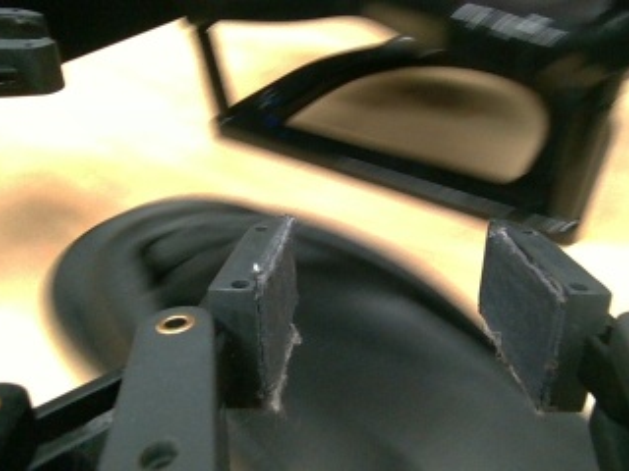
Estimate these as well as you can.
<question>Pixel (x=40, y=161): more than 30 in from the lens or not?
1. No
2. Yes</question>
<answer>1</answer>
<question>Pixel (x=376, y=393) vs pixel (x=126, y=95): is the first one nearer the camera?
1. No
2. Yes</question>
<answer>2</answer>
<question>What is the distance between the camera and pixel (x=99, y=57)?
1. 20 in
2. 5 in
3. 3 in
4. 10 in</question>
<answer>1</answer>
